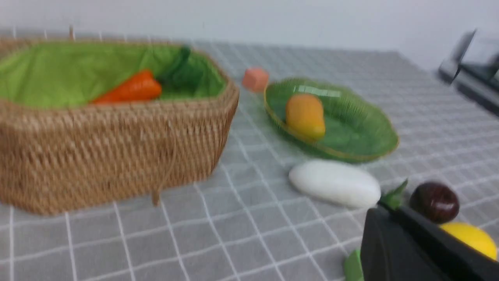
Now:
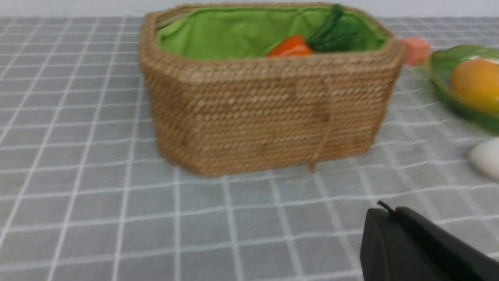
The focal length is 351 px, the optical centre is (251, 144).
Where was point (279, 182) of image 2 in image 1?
[125, 213]
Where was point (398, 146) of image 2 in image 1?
[236, 171]
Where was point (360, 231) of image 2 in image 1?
[197, 252]
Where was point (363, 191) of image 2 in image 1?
[203, 214]
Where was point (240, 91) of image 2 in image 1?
[82, 136]
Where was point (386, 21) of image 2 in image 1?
[239, 48]
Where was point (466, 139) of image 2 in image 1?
[290, 158]
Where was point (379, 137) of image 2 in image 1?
[221, 162]
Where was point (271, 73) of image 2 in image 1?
[114, 120]
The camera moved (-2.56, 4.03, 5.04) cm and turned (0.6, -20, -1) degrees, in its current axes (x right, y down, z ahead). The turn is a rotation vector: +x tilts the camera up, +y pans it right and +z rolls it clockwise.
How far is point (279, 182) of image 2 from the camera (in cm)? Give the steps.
Same point in image 1: (125, 213)
Lens distortion: small
Without the rotation = (125, 213) rotated by (-0.6, 20, 1) degrees = (251, 212)
Disparity in y = 212 - 182 = 30 px
Pixels from centre = 212 - 144 = 68 px
Depth = (focal length × move down - pixels from centre × move ahead) / disparity = (351 × 4.03 - 68 × 5.04) / 30 = (1414.53 - 342.72) / 30 = 1071.81 / 30 = 35.7 cm
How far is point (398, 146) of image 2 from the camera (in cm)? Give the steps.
Same point in image 1: (236, 171)
Lens distortion: small
Without the rotation = (236, 171) rotated by (-0.6, 20, 1) degrees = (362, 177)
Disparity in x = 362 - 398 = -36 px
Pixels from centre = 362 - 251 = 111 px
Depth = (focal length × move right - pixels from centre × move ahead) / disparity = (351 × (-2.56) - 111 × 5.04) / (-36) = (-898.56 - 559.44) / (-36) = -1458 / (-36) = 40.5 cm
